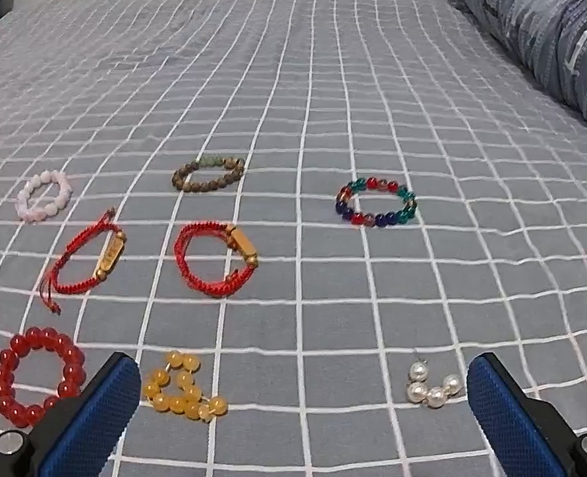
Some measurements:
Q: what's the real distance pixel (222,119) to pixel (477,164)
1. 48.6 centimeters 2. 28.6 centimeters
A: 2.
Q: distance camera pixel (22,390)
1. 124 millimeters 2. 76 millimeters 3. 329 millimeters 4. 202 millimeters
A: 4.
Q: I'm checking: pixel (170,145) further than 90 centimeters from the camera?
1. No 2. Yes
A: 1.
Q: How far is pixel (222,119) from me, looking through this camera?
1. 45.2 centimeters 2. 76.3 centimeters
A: 1.
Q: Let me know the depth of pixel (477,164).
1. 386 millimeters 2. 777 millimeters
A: 1.
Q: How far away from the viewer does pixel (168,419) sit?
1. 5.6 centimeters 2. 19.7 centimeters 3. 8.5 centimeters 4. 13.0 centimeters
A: 2.
